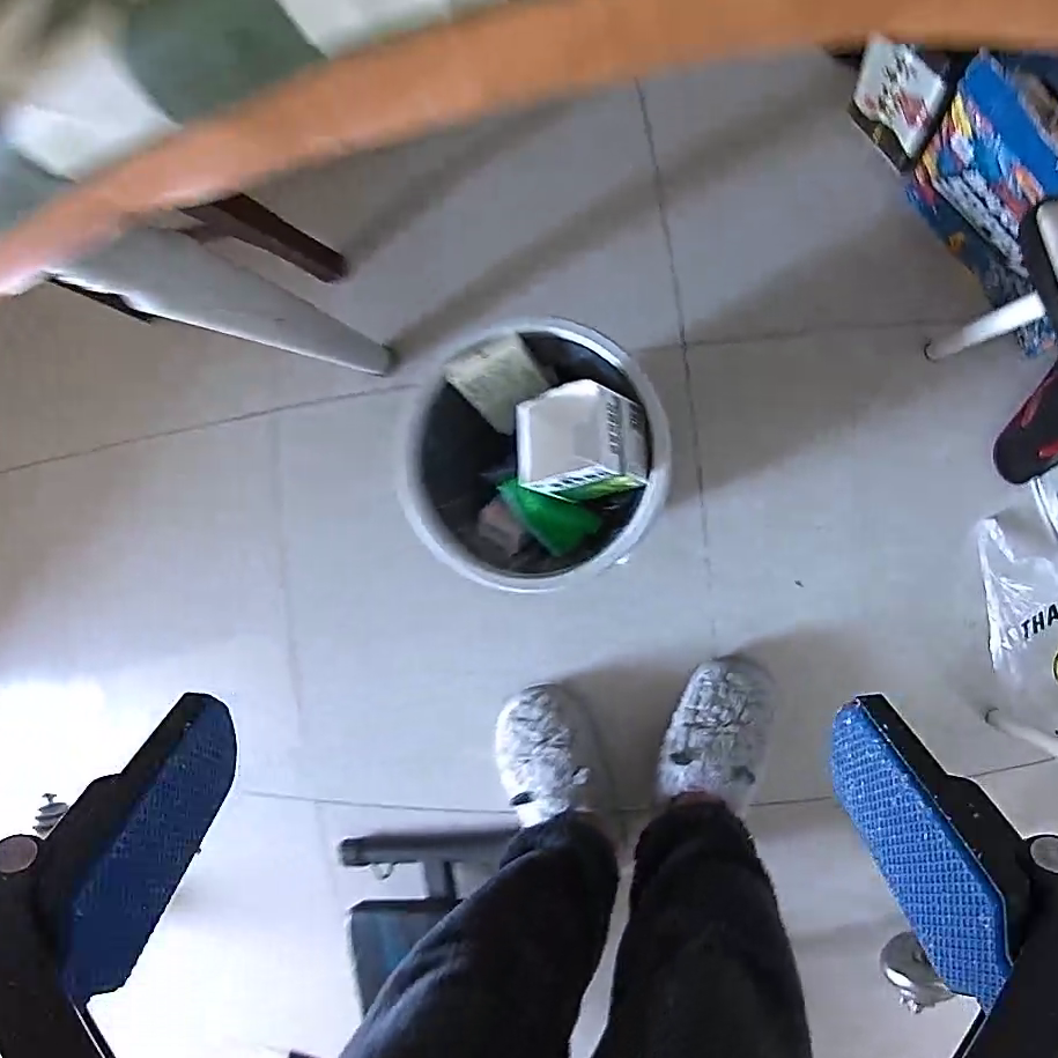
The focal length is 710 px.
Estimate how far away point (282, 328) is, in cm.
69.3
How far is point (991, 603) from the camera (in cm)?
72.7
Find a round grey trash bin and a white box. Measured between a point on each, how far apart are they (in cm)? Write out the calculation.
Round grey trash bin: pixel (421, 520), depth: about 66.7 cm
White box: pixel (576, 434), depth: about 60.9 cm
Gap in the image plane: about 16.1 cm
Depth gap = 66.7 - 60.9 = 5.8 cm
Total distance = sqrt(gap in the image plane^2 + depth gap^2) = sqrt(16.1^2 + 5.8^2) = 17.1 cm
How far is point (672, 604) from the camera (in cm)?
87.8
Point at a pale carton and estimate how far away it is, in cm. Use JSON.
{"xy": [487, 371], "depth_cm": 66.6}
